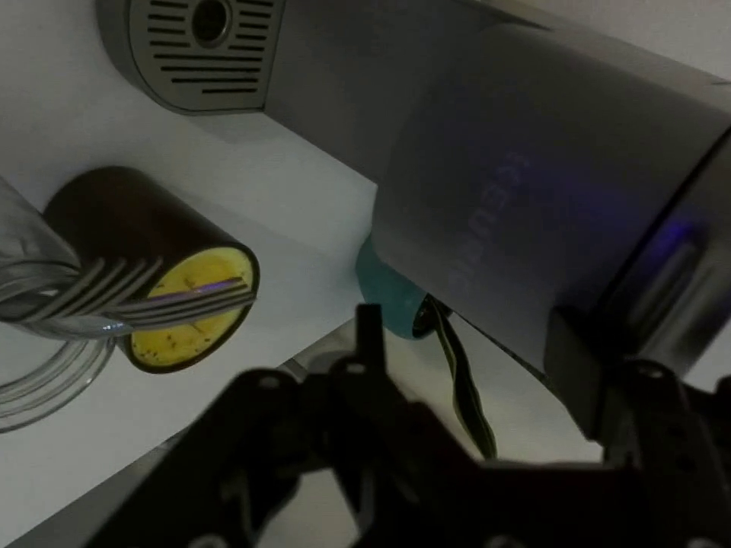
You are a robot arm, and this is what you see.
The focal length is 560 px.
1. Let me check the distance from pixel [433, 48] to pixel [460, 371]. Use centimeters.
Approximately 39.6 cm.
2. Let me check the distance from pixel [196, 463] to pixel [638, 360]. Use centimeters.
Approximately 9.9 cm.
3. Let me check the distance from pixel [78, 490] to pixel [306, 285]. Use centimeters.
Approximately 30.0 cm.
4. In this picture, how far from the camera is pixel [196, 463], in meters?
Approximately 0.092 m.
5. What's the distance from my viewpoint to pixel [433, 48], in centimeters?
Approximately 29.6 cm.
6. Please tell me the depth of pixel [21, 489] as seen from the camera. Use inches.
Approximately 18.6 in.
